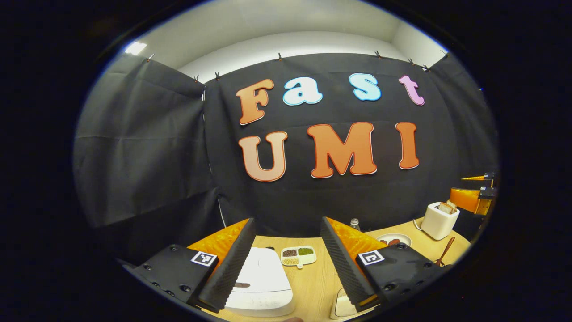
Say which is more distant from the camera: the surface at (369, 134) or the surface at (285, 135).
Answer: The surface at (285, 135).
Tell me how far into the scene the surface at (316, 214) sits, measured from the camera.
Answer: ~78.4 centimeters.
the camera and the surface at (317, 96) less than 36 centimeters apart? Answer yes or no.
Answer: No.
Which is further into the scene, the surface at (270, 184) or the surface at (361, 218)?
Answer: The surface at (270, 184).
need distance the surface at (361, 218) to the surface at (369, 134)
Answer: ~53.6 centimeters.
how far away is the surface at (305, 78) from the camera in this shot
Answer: ~77.6 centimeters.
